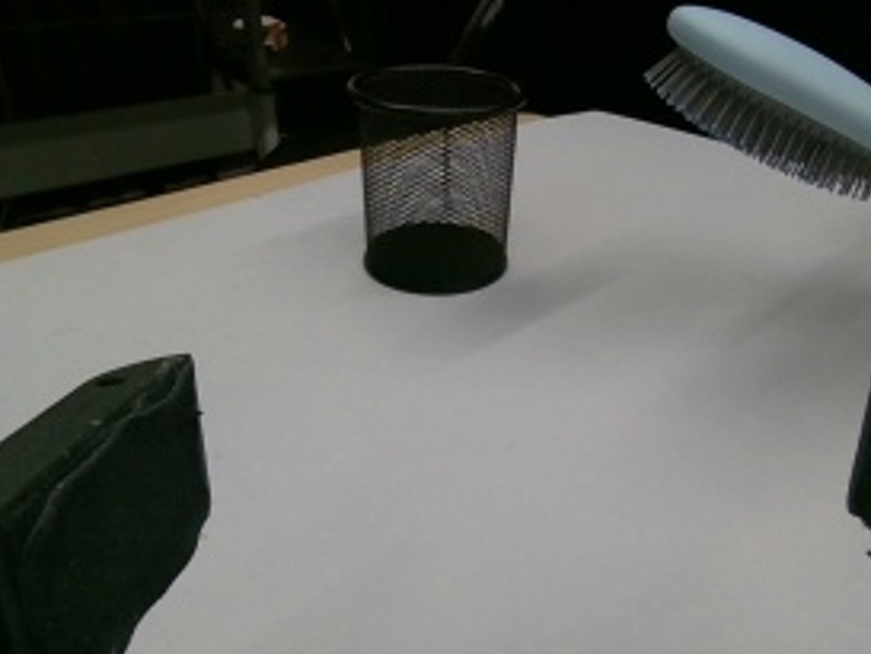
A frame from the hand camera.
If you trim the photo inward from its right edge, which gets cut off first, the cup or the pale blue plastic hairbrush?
the pale blue plastic hairbrush

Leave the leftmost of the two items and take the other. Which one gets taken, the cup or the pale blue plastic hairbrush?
the pale blue plastic hairbrush

